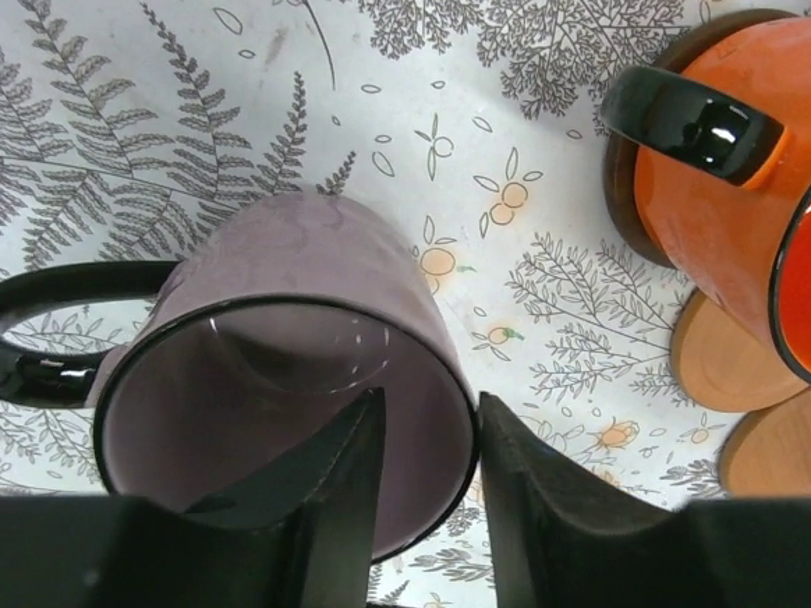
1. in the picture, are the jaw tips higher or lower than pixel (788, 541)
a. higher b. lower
a
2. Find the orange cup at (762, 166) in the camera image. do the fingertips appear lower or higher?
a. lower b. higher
a
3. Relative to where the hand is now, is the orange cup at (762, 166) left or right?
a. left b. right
b
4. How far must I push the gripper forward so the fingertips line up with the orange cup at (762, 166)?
0.8 inches
